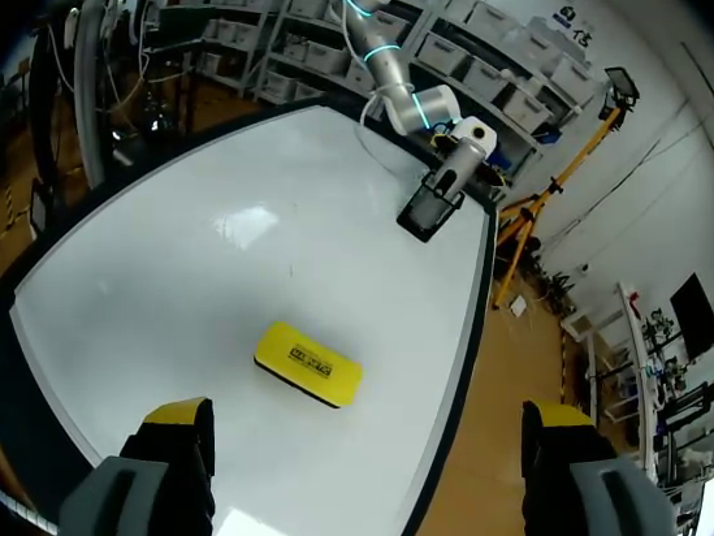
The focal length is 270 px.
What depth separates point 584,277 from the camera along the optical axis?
2.12m

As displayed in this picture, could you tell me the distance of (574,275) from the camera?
217.8 centimetres

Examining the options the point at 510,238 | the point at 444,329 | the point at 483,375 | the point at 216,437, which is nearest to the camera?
the point at 216,437

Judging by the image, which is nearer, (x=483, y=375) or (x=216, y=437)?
(x=216, y=437)

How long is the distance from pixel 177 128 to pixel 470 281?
81.82 inches

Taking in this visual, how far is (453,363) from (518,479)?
4.767 feet

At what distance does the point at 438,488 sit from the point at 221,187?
1349mm

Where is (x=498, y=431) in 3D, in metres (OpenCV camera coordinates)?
(0.775, 0.886, 1.160)

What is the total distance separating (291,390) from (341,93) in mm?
2379

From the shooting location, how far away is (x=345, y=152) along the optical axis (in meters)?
0.58

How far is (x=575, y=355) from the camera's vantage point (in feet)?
5.96

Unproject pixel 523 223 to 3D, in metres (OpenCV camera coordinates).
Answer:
(1.117, -0.321, 1.594)

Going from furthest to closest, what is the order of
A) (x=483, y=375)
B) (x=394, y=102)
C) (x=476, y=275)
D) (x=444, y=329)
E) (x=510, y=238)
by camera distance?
(x=510, y=238)
(x=483, y=375)
(x=394, y=102)
(x=476, y=275)
(x=444, y=329)

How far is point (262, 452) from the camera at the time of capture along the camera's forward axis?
0.21m

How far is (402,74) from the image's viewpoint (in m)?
0.55

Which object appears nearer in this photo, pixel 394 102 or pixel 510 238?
pixel 394 102

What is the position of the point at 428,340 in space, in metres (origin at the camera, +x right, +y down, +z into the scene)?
(0.100, 0.101, 0.366)

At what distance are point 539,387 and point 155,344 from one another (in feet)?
6.70

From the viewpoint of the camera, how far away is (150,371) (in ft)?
0.68

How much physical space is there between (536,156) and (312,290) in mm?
1910

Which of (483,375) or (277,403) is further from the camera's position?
(483,375)

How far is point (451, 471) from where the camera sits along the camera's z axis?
3.150 ft

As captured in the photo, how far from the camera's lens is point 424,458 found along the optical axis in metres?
0.26
